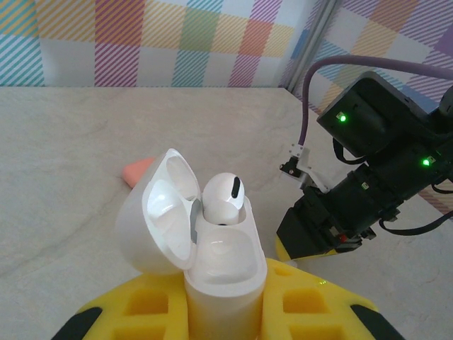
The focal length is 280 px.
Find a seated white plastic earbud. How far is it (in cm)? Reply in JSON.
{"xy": [224, 193], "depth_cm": 9.5}
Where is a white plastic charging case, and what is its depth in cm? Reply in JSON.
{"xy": [154, 230], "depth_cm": 5.9}
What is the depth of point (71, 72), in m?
0.522
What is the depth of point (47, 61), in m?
0.488
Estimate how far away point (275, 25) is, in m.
0.732
